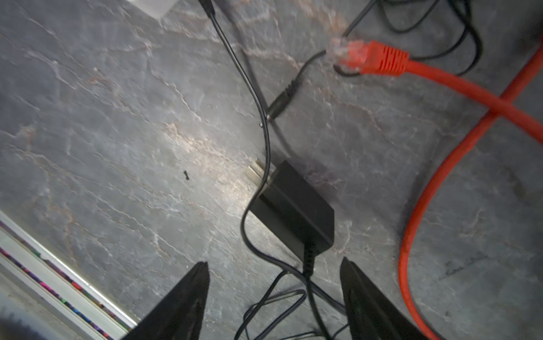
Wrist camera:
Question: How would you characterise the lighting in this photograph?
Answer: Dim and uneven, brighter near the centre

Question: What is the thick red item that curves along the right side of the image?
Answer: A cable, apparently a network cable

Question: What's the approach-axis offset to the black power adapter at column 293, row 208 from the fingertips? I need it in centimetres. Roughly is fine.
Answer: 2

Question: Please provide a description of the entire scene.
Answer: A black power adapter lies on a grey, marble-patterned surface with several black cables around it. A red cable with a plug at its end curves along the right side, and a white object with a strip of multicoloured marks is partly visible at the lower left. Two dark gripper fingers extend into the view from the bottom edge.

